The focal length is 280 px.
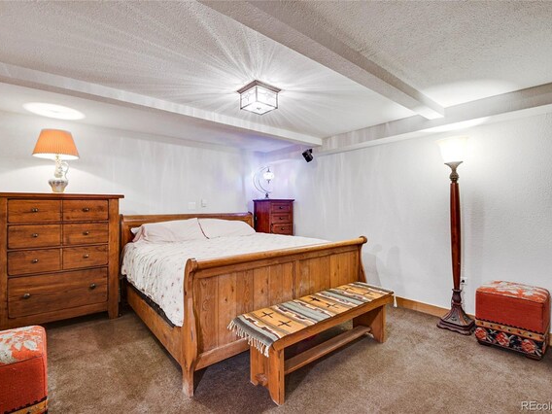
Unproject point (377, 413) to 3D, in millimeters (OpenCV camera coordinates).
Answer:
(588, 1198, 1638)

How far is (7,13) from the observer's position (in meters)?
1.41

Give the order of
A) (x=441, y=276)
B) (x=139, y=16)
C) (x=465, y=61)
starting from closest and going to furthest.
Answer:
(x=139, y=16)
(x=465, y=61)
(x=441, y=276)

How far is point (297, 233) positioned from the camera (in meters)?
4.74

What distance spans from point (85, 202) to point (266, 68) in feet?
7.36

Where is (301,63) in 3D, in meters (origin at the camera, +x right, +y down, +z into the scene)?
(0.18, -0.99, 1.94)

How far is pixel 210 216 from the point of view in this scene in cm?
423

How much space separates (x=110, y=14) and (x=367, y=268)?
12.0 feet

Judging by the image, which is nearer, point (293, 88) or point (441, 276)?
point (293, 88)

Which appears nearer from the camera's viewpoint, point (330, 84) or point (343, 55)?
point (343, 55)

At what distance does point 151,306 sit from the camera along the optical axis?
245 centimetres

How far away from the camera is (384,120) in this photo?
10.6 ft

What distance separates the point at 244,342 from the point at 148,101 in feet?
7.20

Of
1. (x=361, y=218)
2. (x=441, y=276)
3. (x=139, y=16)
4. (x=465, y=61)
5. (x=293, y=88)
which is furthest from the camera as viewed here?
(x=361, y=218)

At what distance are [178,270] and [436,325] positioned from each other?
2.60 m

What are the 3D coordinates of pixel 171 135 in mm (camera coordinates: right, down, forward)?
(-1457, -995, 3902)

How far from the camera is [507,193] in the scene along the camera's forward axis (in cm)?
270

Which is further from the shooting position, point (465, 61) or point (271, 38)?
point (465, 61)

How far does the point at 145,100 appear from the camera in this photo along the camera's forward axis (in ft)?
8.22

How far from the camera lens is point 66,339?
8.19ft

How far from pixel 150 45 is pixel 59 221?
200cm

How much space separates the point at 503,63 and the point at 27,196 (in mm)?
3980

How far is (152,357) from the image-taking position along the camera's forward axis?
2.22 meters
